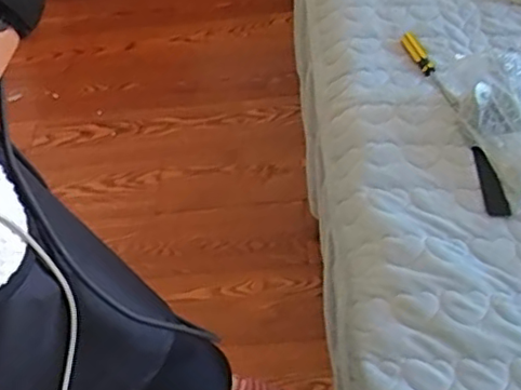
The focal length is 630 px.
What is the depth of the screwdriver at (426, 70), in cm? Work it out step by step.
Edges: (403, 34), (458, 108)
Physical size across the view ≈ 11.2 cm
Size in pixels = √((458 − 403)² + (108 − 34)²) = 92 px
Depth = focal length × physical size / size in pixels = 630 × 11.2 / 92 = 76.7 cm
